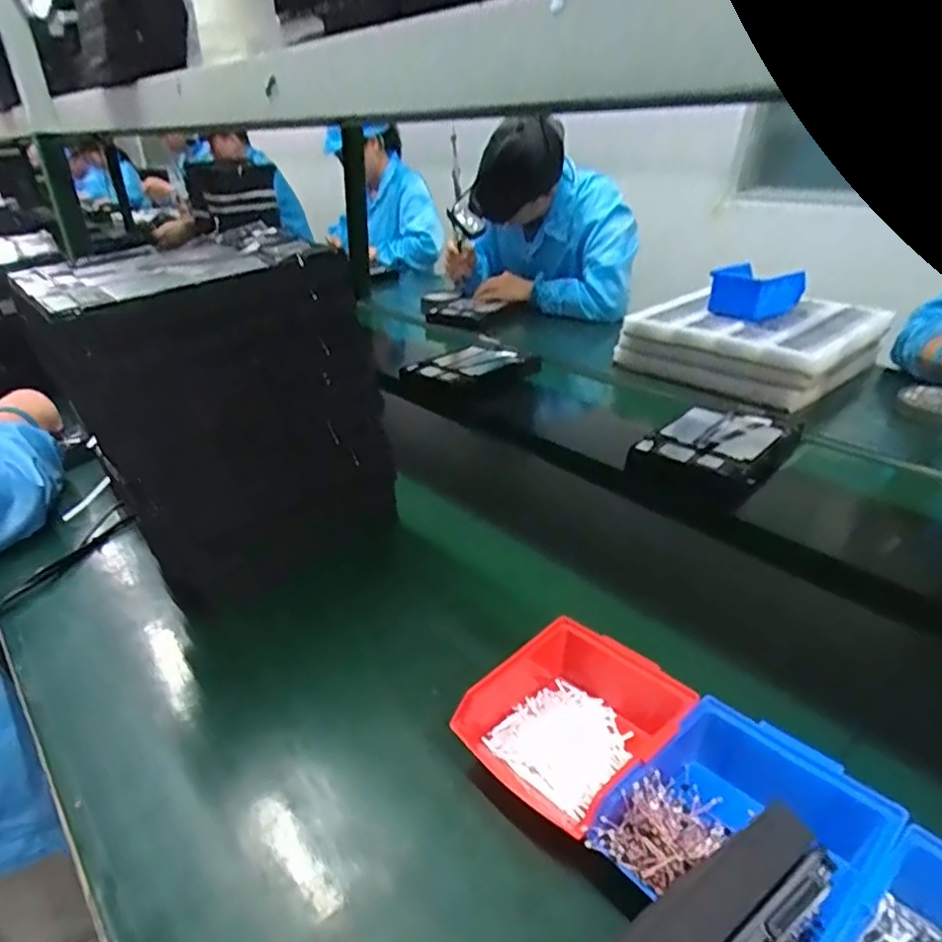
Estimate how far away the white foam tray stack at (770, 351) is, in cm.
106.7
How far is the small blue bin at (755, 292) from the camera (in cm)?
104.4
